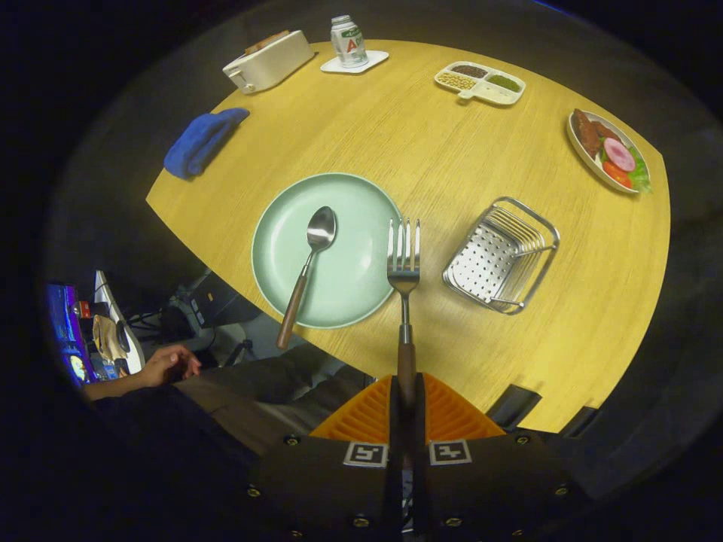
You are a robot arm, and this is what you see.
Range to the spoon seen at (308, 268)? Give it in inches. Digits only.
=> 11.8
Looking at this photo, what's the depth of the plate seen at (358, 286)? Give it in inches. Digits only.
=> 11.8
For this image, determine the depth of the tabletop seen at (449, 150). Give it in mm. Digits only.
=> 296
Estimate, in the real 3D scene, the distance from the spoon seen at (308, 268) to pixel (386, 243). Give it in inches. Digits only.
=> 4.0
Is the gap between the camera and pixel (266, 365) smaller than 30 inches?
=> Yep
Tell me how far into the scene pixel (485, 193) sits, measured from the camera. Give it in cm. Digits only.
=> 27.6
